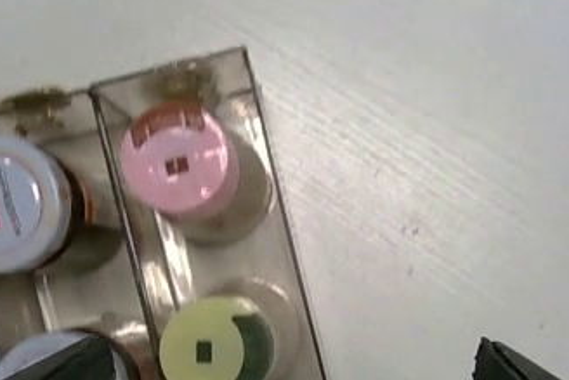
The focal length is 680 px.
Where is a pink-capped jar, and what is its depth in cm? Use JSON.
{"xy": [188, 169], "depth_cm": 28.6}
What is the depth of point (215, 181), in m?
0.29
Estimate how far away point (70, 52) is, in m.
0.40
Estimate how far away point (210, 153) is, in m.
0.29
